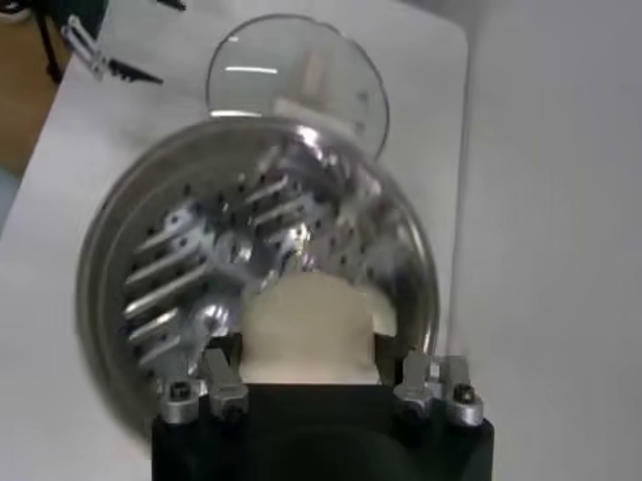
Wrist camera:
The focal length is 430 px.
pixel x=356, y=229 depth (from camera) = 457 mm.
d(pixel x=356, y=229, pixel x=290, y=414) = 323 mm.
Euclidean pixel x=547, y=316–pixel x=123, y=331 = 438 mm.
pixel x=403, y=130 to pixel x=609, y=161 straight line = 301 mm.
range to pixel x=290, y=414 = 145 mm.
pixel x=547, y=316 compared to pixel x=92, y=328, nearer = Pixel x=92, y=328.
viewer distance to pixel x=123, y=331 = 354 mm.
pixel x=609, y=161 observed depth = 462 mm.
